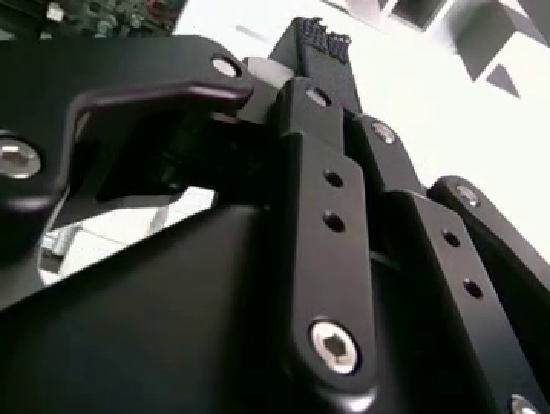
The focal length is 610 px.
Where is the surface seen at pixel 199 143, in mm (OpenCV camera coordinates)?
(-14, -12, 114)

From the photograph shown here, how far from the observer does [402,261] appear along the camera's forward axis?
104mm

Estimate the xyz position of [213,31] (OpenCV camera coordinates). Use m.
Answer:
(-0.020, -0.056, 0.191)

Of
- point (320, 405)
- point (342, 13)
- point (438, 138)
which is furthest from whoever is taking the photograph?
point (438, 138)

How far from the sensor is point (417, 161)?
1.414 feet

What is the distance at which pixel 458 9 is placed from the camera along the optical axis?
13.87 inches

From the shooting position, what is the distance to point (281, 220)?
8.9 centimetres

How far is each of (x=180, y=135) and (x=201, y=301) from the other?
0.044 meters

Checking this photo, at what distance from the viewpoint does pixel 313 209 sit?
9.0 cm

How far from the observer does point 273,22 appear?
0.365 metres

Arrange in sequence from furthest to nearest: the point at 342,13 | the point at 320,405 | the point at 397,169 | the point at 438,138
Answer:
the point at 438,138 → the point at 342,13 → the point at 397,169 → the point at 320,405

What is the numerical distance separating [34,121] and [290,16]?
304 mm

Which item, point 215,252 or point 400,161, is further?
point 400,161

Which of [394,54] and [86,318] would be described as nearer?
[86,318]

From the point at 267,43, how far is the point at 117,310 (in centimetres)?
32.6

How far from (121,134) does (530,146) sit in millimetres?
381

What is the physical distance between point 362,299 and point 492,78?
30.5cm

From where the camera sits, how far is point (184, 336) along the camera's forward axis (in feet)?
0.233

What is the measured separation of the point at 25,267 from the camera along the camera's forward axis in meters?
0.077

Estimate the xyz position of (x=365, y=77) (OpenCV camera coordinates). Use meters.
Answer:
(0.058, -0.083, 0.388)

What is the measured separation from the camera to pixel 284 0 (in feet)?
1.167

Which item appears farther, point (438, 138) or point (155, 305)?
point (438, 138)
